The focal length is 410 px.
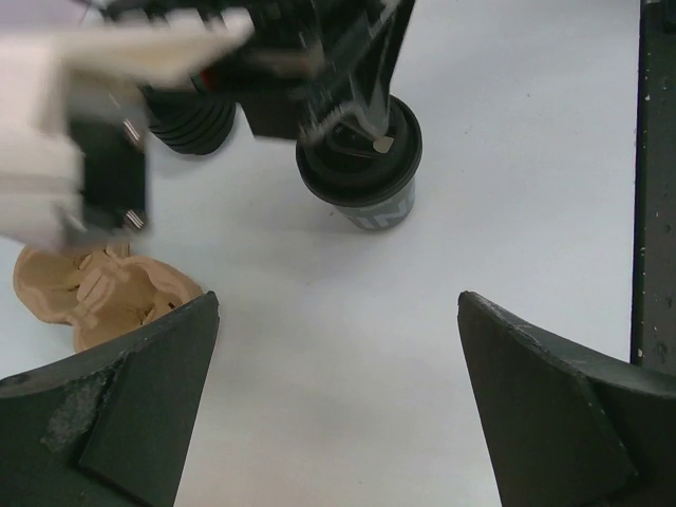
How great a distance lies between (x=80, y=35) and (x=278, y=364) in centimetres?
28.6

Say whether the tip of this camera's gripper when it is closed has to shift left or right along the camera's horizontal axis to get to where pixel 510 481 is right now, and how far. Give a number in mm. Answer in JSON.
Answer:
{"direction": "right", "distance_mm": 45}

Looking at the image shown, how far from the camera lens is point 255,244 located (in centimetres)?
40.3

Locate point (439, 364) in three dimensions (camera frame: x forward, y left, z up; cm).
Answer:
(32.3, -7.7, -8.5)

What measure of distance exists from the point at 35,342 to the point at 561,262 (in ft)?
1.725

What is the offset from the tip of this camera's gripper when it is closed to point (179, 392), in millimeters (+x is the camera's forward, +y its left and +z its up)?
(-35, 43, -20)

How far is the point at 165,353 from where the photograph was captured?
0.346ft

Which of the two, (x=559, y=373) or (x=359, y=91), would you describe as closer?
(x=559, y=373)

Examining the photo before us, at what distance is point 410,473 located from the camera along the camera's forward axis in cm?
30.6

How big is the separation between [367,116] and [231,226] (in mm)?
251

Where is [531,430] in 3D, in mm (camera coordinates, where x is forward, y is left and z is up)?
(94, -43, -40)

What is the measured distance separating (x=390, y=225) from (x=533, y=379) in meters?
0.269

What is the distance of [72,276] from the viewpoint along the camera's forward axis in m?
0.422

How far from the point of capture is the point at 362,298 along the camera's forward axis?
14.06 inches

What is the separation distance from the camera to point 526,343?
0.319 ft

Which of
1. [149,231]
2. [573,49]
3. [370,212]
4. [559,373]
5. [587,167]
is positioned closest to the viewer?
[559,373]

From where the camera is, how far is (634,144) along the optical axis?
33.4 cm

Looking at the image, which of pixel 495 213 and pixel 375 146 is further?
pixel 495 213

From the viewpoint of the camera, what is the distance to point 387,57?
0.196 metres

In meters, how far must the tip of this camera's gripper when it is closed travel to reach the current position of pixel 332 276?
0.222

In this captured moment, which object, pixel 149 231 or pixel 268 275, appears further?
pixel 149 231

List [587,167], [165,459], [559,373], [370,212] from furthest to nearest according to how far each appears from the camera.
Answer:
[587,167] > [370,212] > [165,459] > [559,373]

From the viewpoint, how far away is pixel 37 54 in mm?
123

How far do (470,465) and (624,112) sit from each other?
0.313 metres

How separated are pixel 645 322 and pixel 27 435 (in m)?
0.352

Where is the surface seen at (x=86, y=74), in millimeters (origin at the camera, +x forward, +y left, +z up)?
(129, 81, 58)

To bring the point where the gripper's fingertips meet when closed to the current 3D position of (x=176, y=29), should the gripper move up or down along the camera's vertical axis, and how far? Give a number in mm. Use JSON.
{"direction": "up", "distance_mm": 86}
